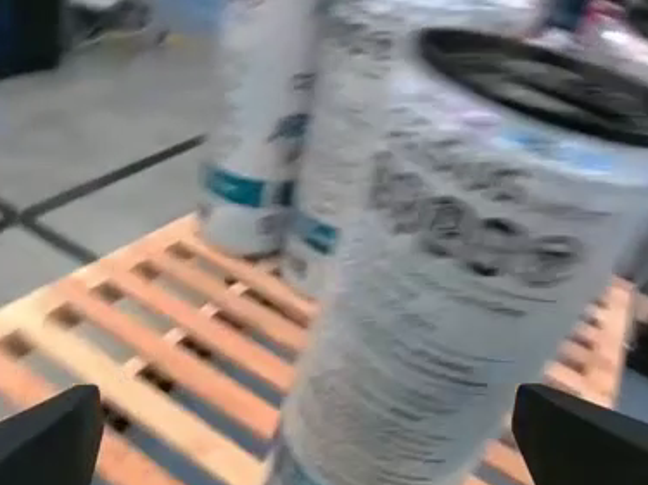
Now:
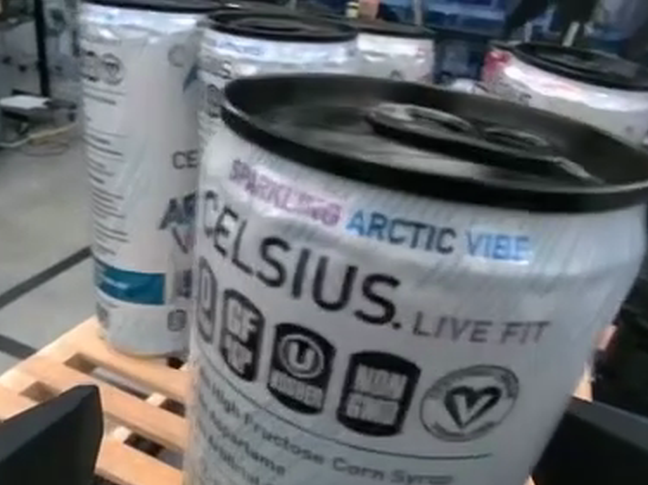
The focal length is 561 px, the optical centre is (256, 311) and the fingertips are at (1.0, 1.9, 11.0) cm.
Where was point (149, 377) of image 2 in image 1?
[237, 269]
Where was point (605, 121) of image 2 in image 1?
out of view
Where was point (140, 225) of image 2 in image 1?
[252, 136]
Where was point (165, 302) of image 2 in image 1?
[261, 207]
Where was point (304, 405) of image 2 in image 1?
[441, 254]
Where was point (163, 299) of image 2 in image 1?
[260, 204]
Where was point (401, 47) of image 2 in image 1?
[516, 0]
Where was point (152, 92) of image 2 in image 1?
[281, 17]
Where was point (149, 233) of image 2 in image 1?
[258, 144]
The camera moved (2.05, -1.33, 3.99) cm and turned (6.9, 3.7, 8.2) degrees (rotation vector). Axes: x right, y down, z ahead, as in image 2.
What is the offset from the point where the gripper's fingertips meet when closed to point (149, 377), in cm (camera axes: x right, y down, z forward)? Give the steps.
Same point in image 1: (237, 269)
Lens distortion: small
Without the rotation = (237, 269) rotated by (-6.9, -3.7, -8.2) degrees = (200, 342)
Disparity in x = 200 − 149 = 51 px
Pixels from centre = 200 − 256 = -56 px
Depth = (focal length × move right − pixels from centre × move ahead) / disparity = (561 × 2.05 − (-56) × 3.99) / 51 = (1150.05 − (-223.44)) / 51 = 1373.49 / 51 = 26.9 cm
Right of the camera = (x − centre x) × depth / focal length = (149 − 256) × 26.9 / 561 = -5.1 cm
Down from the camera = (y − centre y) × depth / focal length = (377 − 311) × 26.9 / 561 = 3.2 cm
From the fingertips = (right, down, depth) − fingertips = (-5.1, 3.2, 26.9) − (1.0, 1.9, 11.0) = (-6.1, 1.3, 15.9) cm
Would the fingertips close on that exact spot? no
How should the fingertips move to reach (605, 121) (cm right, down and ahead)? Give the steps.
Same point in image 1: out of view, so can't triangulate
Depth by eye ≈ 19.4 cm
Right of the camera ≈ 12.2 cm
Down from the camera ≈ -6.7 cm
From the fingertips = (right, down, depth) − fingertips = (12.2, -6.7, 19.4) − (1.0, 1.9, 11.0) = (11.2, -8.6, 8.4) cm
Would the fingertips close on that exact spot? no
